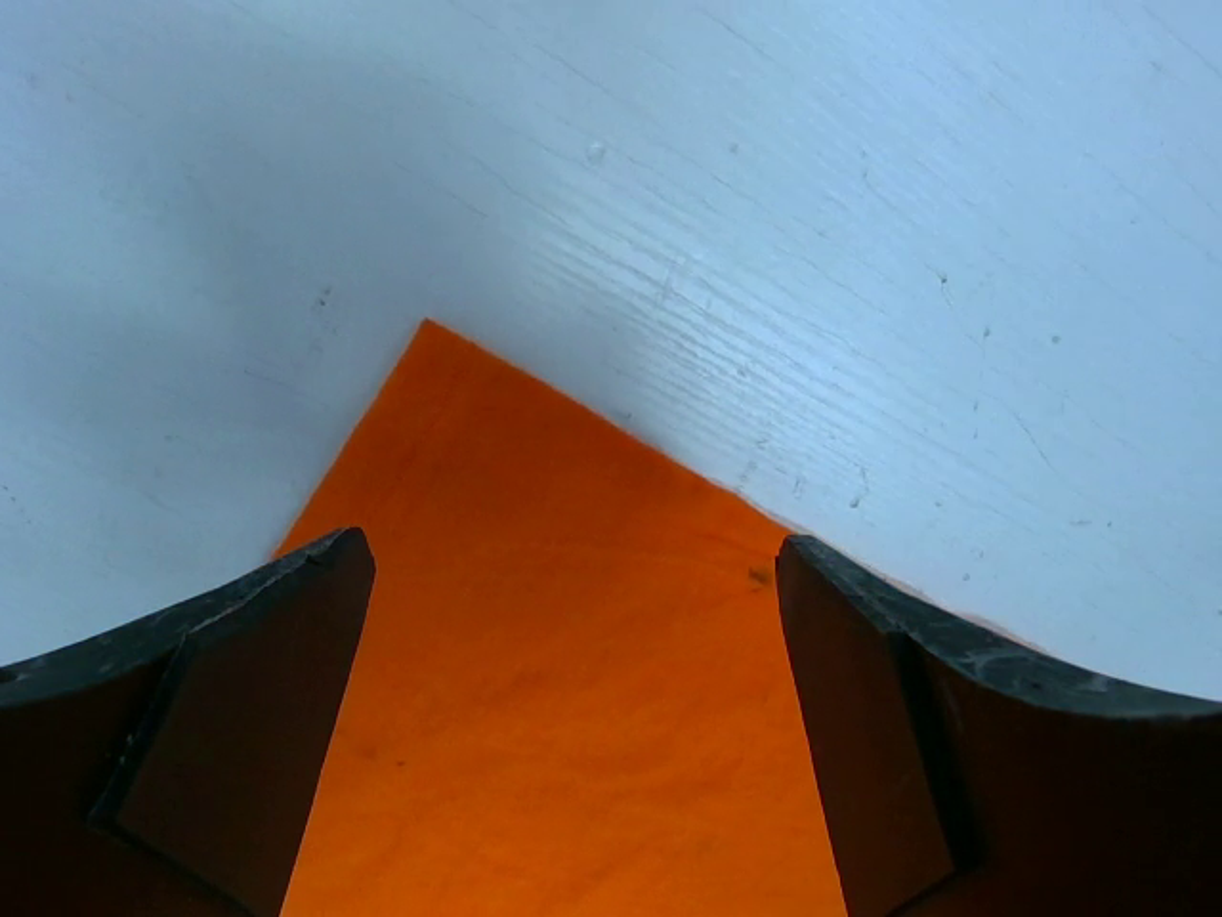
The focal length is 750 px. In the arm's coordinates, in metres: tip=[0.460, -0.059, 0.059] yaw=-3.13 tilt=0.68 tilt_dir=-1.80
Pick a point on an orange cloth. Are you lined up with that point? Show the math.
Orange cloth: at (569, 740)
Going straight down, the gripper lands at: (547, 499)
Error right in the picture ≈ 0.006 m
Error up in the picture ≈ -0.069 m
Picture right, in the arm's axes = (cos(yaw), sin(yaw)) = (cos(-3.13), sin(-3.13)) = (-1.000, -0.012)
Picture up, in the arm's axes = (-sin(yaw), cos(yaw)) = (0.012, -1.000)
Move = error right · picture right + error up · picture up = 0.006 · (-1.000, -0.012) + (-0.069) · (0.012, -1.000) = (-0.007, 0.069) m
New position = tip + move = (0.460, -0.059) + (-0.007, 0.069) = (0.453, 0.010) m
Distance to move = √((-0.007)² + 0.069²) = 0.069 m
Lined up (within 0.02 m)? 0.069 ≥ 0.02, so no
